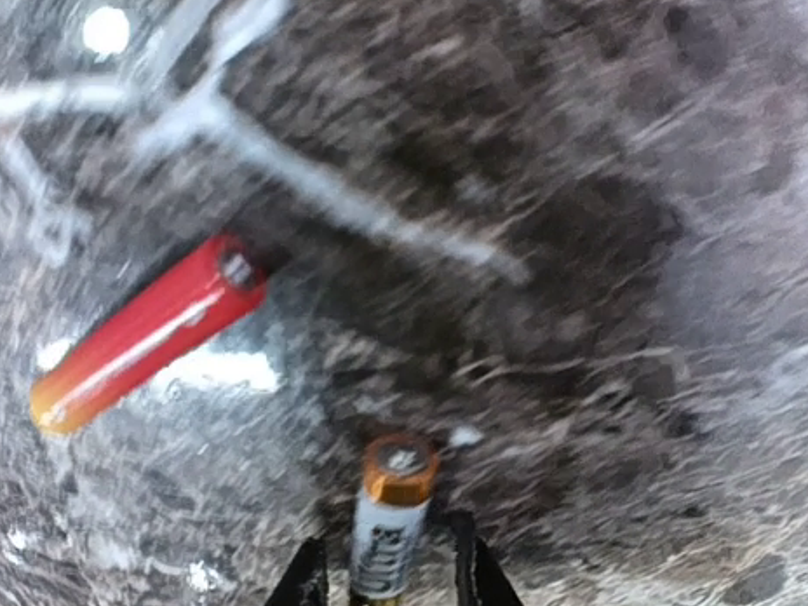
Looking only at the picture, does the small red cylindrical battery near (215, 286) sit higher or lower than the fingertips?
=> Higher
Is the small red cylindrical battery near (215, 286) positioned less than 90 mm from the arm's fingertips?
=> Yes
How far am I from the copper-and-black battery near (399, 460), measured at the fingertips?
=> ~27 mm
